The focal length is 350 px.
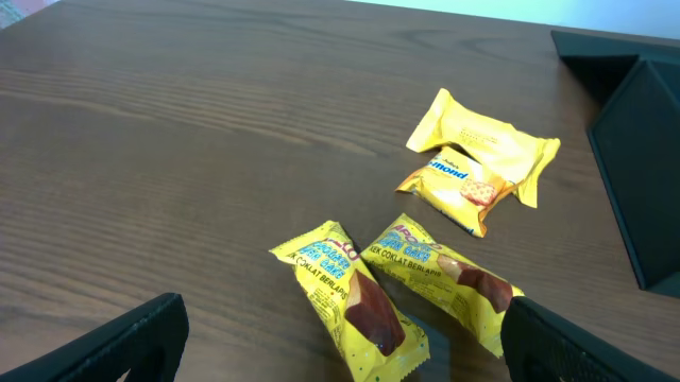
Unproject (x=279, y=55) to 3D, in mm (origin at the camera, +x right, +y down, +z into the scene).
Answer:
(-78, -170, 430)

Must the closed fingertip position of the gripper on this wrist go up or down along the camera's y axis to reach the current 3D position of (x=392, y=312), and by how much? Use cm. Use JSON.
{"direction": "down", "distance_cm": 3.2}

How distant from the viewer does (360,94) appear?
0.379m

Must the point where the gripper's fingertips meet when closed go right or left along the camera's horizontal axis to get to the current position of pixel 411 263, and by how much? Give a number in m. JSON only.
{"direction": "right", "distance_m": 0.044}

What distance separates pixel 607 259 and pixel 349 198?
0.197m

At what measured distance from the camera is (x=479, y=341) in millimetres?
181

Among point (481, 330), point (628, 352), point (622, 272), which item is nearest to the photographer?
point (481, 330)

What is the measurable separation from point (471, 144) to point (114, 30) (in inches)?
19.14

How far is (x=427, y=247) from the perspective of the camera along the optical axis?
223 mm

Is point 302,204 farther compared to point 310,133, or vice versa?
point 310,133

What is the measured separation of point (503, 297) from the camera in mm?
194

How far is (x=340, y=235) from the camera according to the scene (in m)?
0.228

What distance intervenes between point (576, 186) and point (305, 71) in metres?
0.303

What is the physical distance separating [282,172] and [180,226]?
91 millimetres

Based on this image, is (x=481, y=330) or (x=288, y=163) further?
(x=288, y=163)

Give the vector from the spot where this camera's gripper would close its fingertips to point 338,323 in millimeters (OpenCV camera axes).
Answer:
(-1, 39, 94)

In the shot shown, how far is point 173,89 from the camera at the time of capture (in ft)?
1.231

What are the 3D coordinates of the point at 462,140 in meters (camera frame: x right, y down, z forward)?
(0.101, -0.043, 0.290)

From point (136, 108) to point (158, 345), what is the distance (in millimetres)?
338

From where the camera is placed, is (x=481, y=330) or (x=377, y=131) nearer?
(x=481, y=330)

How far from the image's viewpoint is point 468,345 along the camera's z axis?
0.209m

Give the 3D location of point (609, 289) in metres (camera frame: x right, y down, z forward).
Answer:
(0.184, 0.068, 0.235)

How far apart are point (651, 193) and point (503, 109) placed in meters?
0.160

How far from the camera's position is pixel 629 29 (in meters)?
0.512

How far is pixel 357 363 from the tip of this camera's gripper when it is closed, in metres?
0.093

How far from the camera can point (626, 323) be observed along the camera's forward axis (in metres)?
0.220

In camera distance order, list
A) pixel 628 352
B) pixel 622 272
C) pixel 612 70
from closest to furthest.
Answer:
pixel 628 352 < pixel 622 272 < pixel 612 70
